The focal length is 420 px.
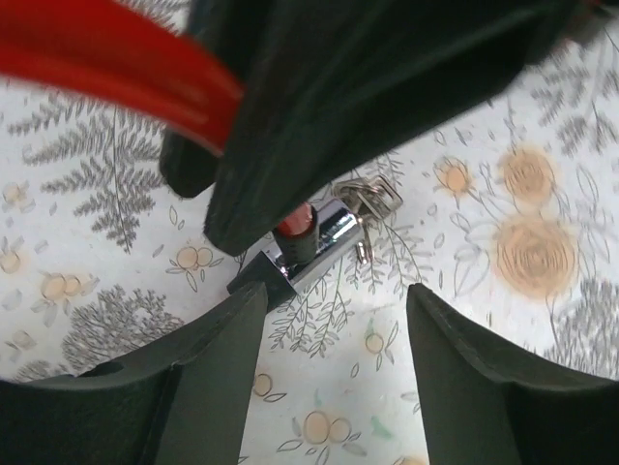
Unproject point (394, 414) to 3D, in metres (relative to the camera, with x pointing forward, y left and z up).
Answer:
(0.174, -0.036, -0.078)

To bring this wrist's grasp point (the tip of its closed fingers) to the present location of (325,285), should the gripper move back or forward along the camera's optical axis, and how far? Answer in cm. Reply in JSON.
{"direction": "forward", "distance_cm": 4.2}

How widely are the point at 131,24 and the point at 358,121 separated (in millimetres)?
51

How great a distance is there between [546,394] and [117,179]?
205 mm

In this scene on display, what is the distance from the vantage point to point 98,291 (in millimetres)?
193

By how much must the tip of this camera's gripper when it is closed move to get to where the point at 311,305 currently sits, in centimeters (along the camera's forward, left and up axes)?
(3.9, 0.8, -1.3)

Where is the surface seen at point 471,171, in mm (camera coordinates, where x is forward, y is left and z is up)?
(203, -82, 30)

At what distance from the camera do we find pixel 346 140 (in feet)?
0.298

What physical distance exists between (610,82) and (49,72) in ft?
0.871

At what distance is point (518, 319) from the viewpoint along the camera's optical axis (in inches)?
7.21

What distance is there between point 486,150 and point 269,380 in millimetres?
153

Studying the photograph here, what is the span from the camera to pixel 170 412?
6.9 centimetres

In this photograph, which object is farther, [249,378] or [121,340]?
[121,340]

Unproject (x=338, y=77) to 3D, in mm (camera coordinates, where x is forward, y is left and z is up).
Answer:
(67, -5, 25)

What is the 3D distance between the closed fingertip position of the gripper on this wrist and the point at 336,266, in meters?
0.044

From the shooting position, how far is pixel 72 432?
1.98 inches

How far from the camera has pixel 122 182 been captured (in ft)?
0.678

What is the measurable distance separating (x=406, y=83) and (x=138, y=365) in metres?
0.077

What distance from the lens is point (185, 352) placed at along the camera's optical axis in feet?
0.282

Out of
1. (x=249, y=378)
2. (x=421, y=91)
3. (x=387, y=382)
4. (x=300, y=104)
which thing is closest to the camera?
(x=300, y=104)

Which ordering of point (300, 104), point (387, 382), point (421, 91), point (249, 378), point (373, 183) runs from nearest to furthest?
1. point (300, 104)
2. point (421, 91)
3. point (249, 378)
4. point (387, 382)
5. point (373, 183)

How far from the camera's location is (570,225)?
0.637 ft

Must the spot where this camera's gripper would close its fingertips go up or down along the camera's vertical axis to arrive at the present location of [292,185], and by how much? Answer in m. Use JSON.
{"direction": "up", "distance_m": 0.030}

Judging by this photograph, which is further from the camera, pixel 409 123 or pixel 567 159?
pixel 567 159

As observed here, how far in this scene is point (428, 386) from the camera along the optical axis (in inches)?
4.33

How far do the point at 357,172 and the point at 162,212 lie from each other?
0.095 metres

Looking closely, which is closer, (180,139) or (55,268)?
(180,139)
